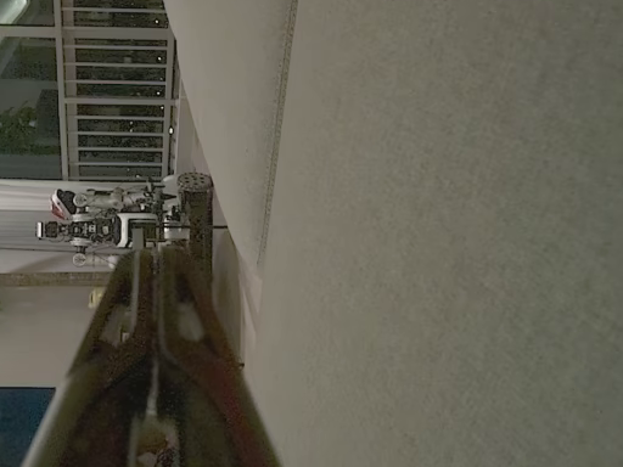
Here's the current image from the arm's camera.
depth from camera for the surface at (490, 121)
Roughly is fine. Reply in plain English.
21 cm from the camera.
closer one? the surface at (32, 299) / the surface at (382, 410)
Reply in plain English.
The surface at (382, 410) is closest.
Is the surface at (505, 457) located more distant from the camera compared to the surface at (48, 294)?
no
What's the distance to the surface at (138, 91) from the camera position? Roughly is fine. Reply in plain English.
The surface at (138, 91) sits about 413 cm away.
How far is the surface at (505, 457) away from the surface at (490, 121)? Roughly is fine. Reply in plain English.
Around 11 cm, point to point.
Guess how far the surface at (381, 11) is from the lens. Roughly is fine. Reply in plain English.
Maybe 27 cm.
